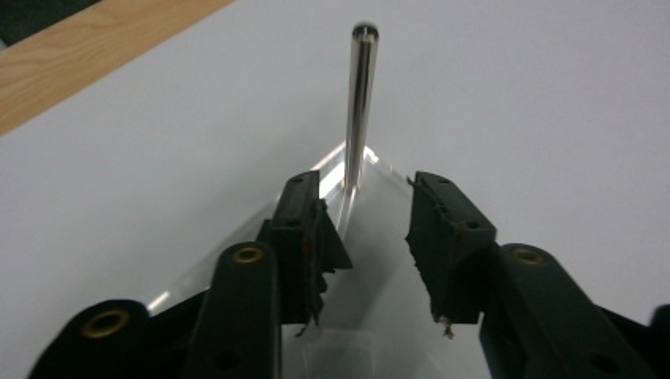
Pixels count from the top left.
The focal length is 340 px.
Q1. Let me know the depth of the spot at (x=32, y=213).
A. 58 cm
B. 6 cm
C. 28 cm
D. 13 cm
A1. D. 13 cm

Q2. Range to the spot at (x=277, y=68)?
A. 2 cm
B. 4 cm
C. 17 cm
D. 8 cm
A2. C. 17 cm

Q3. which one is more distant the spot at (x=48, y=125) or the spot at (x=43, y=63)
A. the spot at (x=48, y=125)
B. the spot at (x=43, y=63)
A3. B. the spot at (x=43, y=63)

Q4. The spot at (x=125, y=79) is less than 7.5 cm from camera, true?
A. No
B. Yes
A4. A. No

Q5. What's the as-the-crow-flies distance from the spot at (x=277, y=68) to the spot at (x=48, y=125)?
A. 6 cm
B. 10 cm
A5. B. 10 cm

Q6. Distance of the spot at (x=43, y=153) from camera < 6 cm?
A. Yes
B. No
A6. B. No

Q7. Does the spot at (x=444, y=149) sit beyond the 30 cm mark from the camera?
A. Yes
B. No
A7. B. No

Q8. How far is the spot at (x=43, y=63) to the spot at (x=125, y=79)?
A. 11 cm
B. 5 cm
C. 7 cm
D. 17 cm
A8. C. 7 cm

